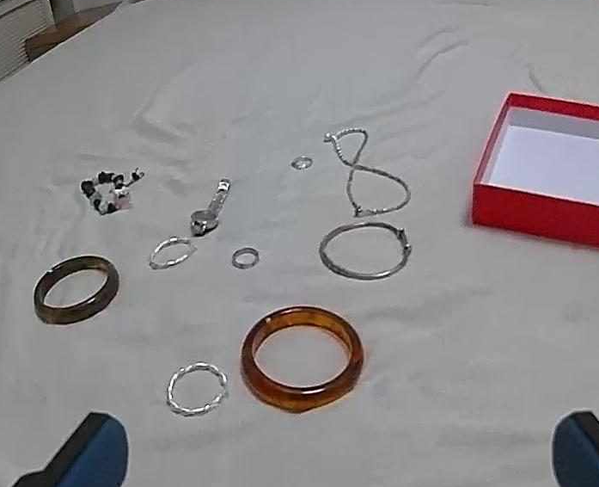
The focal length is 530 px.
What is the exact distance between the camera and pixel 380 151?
1.692 ft

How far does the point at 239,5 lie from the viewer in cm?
119.9

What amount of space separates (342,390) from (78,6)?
2.346 meters

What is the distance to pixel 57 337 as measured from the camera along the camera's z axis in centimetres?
35.7

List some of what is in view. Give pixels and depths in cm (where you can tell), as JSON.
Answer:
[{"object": "silver chain", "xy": [357, 168]}, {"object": "empty red box", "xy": [595, 234], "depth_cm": 35.6}, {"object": "dark brown bangle", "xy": [76, 290]}, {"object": "beaded bracelet", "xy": [109, 191]}, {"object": "twisted silver ring", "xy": [197, 391]}, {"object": "amber bangle", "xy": [302, 360]}]

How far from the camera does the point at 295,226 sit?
0.430m

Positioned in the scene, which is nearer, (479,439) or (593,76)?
(479,439)

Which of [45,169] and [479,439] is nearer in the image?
[479,439]

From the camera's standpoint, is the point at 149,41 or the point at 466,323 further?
the point at 149,41

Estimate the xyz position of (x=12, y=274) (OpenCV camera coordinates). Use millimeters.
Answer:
(-262, 25, 431)

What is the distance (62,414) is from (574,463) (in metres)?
0.305

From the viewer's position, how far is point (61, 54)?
1.137 metres

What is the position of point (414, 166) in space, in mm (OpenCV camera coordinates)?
(107, -73, 485)

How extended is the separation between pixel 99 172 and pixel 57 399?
0.984 feet

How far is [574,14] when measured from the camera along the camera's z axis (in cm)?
96.1

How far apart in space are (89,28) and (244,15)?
22.03 inches

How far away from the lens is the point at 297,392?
291 mm

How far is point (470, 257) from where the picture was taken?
1.224 feet
